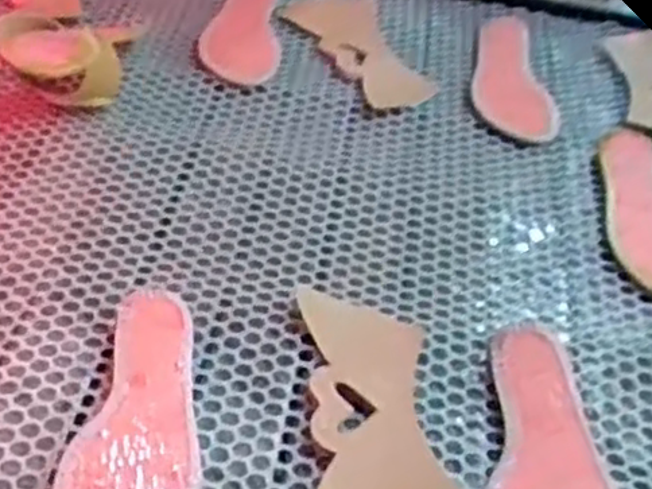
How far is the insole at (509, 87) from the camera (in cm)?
97.0
